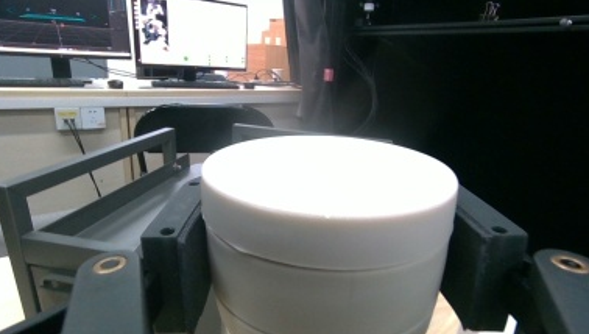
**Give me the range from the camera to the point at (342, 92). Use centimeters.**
Approx. 169.8 centimeters.

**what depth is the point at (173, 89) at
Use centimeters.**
Approx. 160.4 centimeters.

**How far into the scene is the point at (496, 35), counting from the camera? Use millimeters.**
Approx. 1172 millimeters.

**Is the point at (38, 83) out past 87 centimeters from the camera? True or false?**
True.

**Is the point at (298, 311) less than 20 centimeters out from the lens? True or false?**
True.

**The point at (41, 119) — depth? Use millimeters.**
Approx. 1271 millimeters.

